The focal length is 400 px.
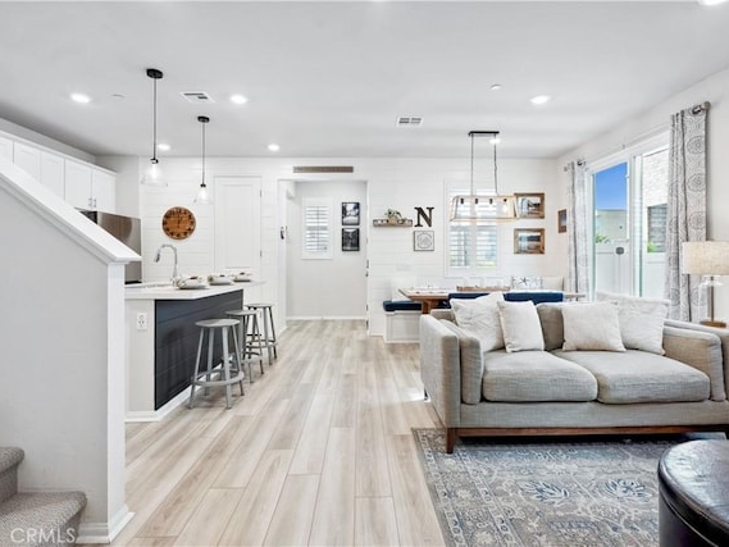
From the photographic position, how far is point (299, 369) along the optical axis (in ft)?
14.8

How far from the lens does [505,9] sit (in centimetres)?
259

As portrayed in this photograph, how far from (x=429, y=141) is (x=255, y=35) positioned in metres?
3.15

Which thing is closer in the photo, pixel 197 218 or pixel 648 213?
pixel 648 213

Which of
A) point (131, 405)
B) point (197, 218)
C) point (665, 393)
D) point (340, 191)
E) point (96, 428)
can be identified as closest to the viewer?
point (96, 428)

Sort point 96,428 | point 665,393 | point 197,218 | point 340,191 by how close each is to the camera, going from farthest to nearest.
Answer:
point 340,191, point 197,218, point 665,393, point 96,428

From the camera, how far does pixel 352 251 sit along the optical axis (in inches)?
327

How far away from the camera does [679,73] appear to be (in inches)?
139

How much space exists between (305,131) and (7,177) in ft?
12.4

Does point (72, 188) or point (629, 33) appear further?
point (72, 188)

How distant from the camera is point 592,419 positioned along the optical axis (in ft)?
8.16

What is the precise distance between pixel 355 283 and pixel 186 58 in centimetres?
558

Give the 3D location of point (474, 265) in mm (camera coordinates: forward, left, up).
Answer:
(6576, -1816, 128)

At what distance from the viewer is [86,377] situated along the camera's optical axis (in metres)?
1.74

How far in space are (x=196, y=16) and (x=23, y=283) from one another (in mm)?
2023

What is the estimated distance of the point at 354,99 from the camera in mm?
4093

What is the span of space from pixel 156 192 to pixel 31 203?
5158mm

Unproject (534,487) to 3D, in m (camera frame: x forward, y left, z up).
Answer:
(2.08, -0.89, -1.12)

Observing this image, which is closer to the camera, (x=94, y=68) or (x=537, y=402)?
(x=537, y=402)

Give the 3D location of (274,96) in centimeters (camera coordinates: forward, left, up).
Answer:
(404, 89, 177)

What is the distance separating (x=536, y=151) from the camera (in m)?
6.13

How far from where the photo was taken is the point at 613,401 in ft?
8.03

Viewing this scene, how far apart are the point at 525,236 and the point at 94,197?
6.57 meters
